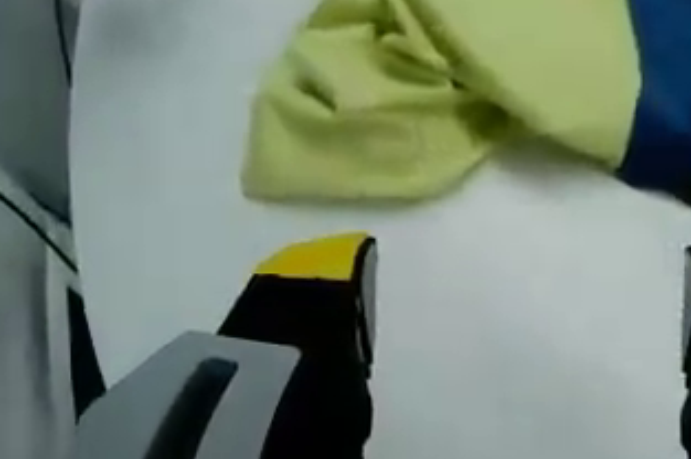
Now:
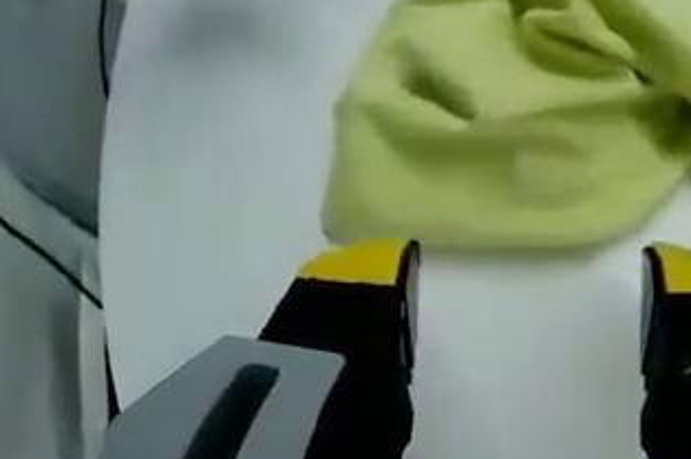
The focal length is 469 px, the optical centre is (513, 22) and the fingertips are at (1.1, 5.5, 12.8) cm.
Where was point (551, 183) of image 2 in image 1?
[387, 156]
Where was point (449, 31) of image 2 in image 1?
[327, 48]
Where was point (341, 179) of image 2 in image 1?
[255, 154]
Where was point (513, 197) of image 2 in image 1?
[361, 164]
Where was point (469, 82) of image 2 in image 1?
[334, 84]
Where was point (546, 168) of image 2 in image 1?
[385, 145]
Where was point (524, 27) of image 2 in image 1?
[380, 46]
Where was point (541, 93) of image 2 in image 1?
[383, 93]
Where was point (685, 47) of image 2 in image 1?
[483, 65]
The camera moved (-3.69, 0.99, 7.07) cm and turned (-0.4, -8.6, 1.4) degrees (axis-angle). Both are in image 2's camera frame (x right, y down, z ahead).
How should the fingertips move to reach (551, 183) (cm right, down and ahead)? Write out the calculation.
Match in image 1: (387, 156)
Lens distortion: too large to triangulate
Depth ≈ 14.6 cm
Right of the camera ≈ 1.2 cm
Down from the camera ≈ 5.3 cm
Offset = (right, down, depth) - fingertips = (1.2, 5.3, 14.6) - (1.1, 5.5, 12.8) = (0.1, -0.2, 1.8) cm
Between the fingers? no
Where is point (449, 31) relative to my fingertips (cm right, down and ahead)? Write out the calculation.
Match in image 1: (327, 48)
Lens distortion: too large to triangulate
Depth ≈ 16.7 cm
Right of the camera = (x - centre x) · depth / focal length = (449 - 513) · 16.7 / 469 = -2.3 cm
Down from the camera = (y - centre y) · depth / focal length = (31 - 22) · 16.7 / 469 = 0.3 cm
Offset = (right, down, depth) - fingertips = (-2.3, 0.3, 16.7) - (1.1, 5.5, 12.8) = (-3.4, -5.2, 3.9) cm
Between the fingers? no
